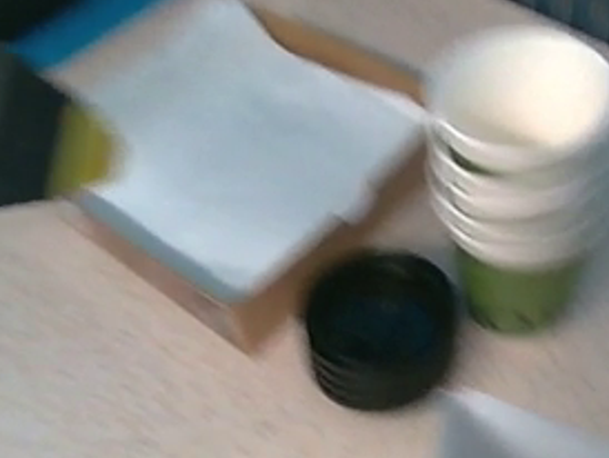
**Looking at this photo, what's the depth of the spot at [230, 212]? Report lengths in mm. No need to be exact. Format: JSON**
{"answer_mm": 593}

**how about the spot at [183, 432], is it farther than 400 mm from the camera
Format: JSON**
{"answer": true}

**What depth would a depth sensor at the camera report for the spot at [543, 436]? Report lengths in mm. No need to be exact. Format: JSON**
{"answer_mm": 207}

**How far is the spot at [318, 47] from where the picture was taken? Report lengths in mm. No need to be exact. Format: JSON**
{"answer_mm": 660}

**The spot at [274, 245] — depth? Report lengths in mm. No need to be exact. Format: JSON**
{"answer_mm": 568}

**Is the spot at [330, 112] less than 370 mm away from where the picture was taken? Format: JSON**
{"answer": false}

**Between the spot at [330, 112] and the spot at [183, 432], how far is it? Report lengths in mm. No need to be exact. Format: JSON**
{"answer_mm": 252}

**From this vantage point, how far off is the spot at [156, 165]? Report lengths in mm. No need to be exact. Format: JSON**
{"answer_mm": 633}

